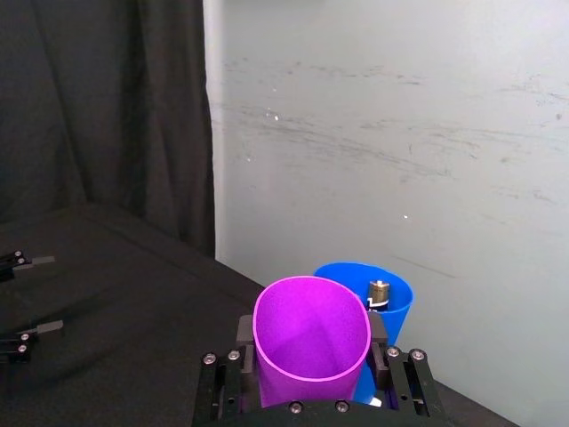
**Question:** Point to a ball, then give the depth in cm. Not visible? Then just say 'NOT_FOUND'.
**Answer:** NOT_FOUND

**Question:** Could you estimate how far the spot at pixel (25, 165) is from the camera? In cm, please. No need to be exact.
**Answer:** 67 centimetres

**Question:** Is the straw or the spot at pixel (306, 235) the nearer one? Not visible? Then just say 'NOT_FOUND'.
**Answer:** NOT_FOUND

